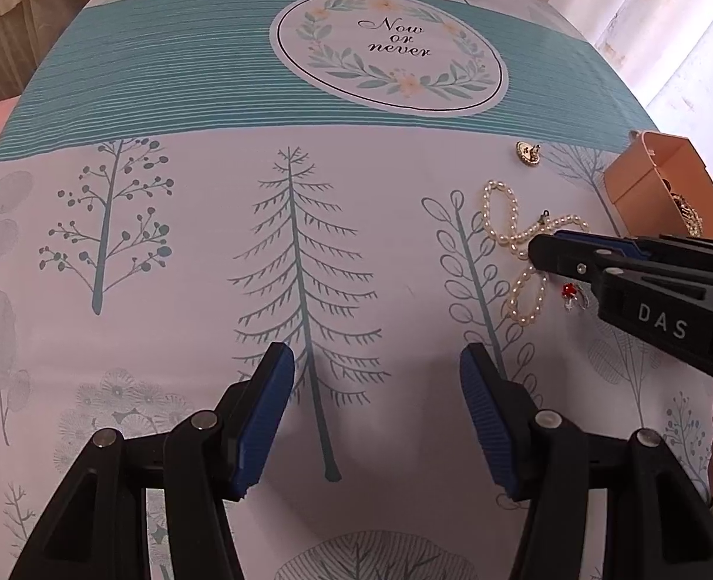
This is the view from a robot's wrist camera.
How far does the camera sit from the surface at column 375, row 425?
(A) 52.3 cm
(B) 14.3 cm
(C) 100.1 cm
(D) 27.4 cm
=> (B) 14.3 cm
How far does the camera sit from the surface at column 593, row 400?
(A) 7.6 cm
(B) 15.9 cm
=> (B) 15.9 cm
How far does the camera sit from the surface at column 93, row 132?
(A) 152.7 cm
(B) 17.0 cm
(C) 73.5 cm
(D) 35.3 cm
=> (B) 17.0 cm
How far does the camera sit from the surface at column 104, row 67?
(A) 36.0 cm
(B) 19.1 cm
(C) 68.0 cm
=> (B) 19.1 cm
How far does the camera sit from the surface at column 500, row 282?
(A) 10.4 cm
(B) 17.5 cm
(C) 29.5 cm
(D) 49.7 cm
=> (B) 17.5 cm
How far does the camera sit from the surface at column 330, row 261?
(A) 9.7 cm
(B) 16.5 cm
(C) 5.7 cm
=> (B) 16.5 cm
